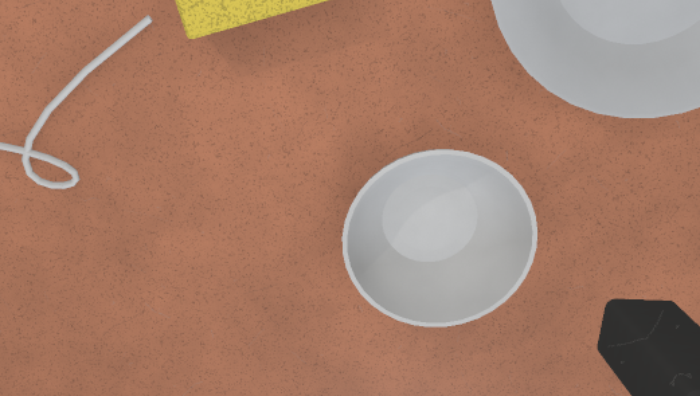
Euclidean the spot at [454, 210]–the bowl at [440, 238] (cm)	2.2
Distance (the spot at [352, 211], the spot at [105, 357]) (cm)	22.1
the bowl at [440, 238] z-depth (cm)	45.6
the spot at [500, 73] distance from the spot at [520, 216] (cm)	8.9
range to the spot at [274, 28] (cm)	40.6
